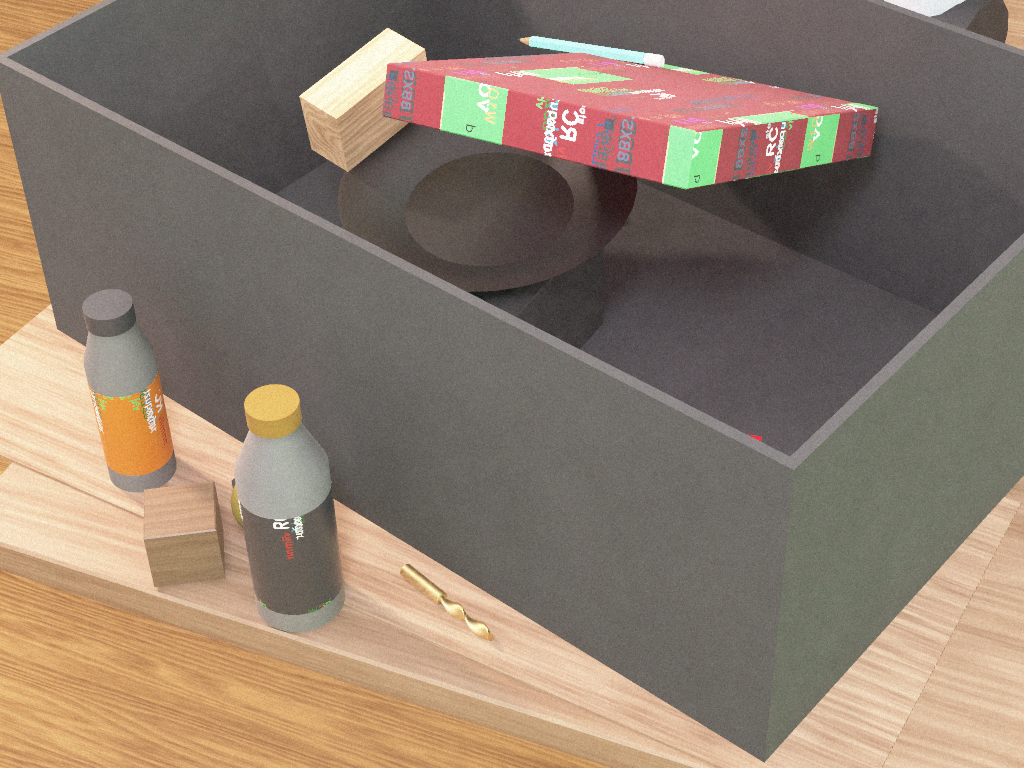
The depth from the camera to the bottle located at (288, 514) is 102.7 centimeters.
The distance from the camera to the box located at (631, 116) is 103.1 centimeters.
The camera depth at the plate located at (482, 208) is 123.7 centimeters.
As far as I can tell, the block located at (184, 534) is 109.5 centimeters from the camera.
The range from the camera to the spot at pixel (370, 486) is 113.5 centimeters.
